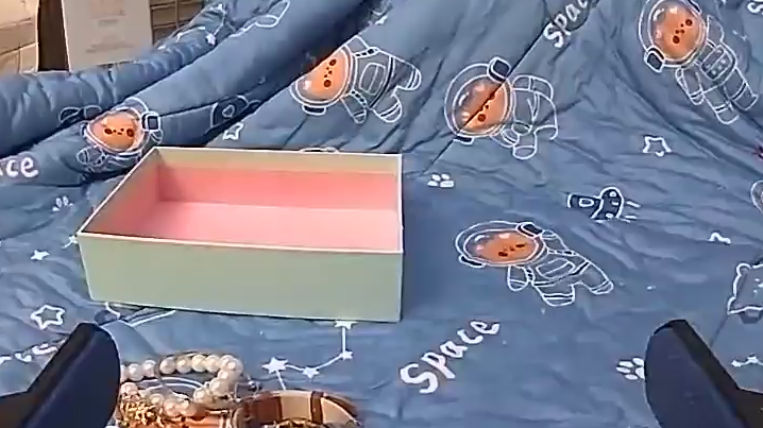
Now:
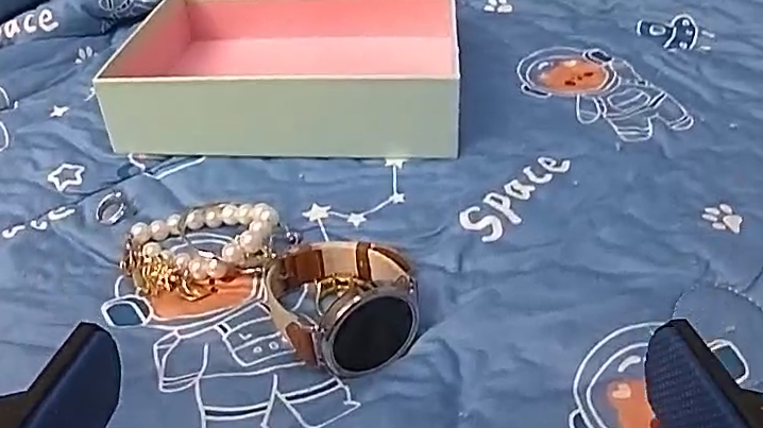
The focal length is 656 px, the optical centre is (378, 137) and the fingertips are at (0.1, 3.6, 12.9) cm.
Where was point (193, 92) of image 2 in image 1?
[165, 252]
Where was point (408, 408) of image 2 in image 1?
out of view
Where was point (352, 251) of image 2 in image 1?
[306, 398]
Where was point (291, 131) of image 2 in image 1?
[252, 292]
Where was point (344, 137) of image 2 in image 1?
[299, 300]
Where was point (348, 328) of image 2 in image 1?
out of view
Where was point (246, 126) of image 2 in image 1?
[212, 286]
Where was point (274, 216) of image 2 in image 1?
[239, 366]
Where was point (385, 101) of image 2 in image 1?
[336, 270]
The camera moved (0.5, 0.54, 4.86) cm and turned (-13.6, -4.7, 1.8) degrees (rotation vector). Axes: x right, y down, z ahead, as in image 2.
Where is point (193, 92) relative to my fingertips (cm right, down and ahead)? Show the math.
Match in image 1: (165, 252)
Lens distortion: too large to triangulate
Estimated depth ≈ 33.2 cm
Right of the camera ≈ -9.6 cm
Down from the camera ≈ -2.3 cm
Offset = (right, down, depth) − fingertips = (-9.6, -2.3, 33.2) − (0.1, 3.6, 12.9) = (-9.7, -5.9, 20.3) cm
Between the fingers? no
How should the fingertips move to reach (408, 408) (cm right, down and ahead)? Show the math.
Match in image 1: out of view, so can't triangulate
Estimated depth ≈ 21.4 cm
Right of the camera ≈ 1.1 cm
Down from the camera ≈ 9.4 cm
Offset = (right, down, depth) − fingertips = (1.1, 9.4, 21.4) − (0.1, 3.6, 12.9) = (1.0, 5.8, 8.5) cm
Between the fingers? no
